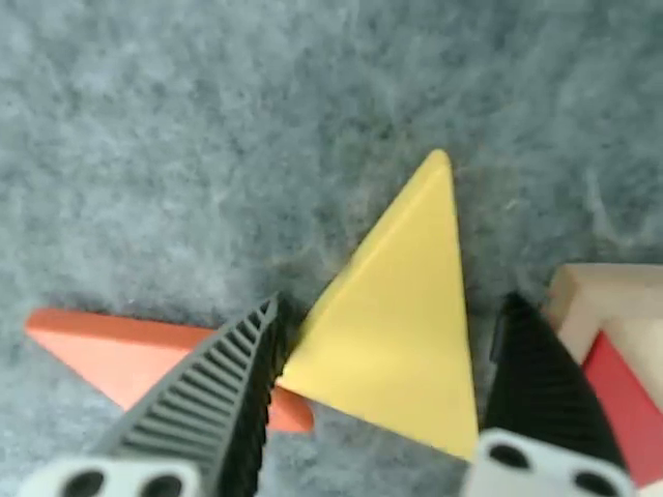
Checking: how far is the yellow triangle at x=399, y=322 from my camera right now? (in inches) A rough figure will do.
Looks like 4 in.
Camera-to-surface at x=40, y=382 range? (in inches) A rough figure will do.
That's 5 in.
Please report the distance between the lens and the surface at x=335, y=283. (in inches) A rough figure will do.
Its depth is about 4 in.
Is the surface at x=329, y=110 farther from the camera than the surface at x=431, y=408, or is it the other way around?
It's the surface at x=431, y=408.
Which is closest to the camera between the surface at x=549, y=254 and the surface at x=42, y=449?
The surface at x=549, y=254 sits closer.
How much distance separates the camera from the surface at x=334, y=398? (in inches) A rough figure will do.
5 in.
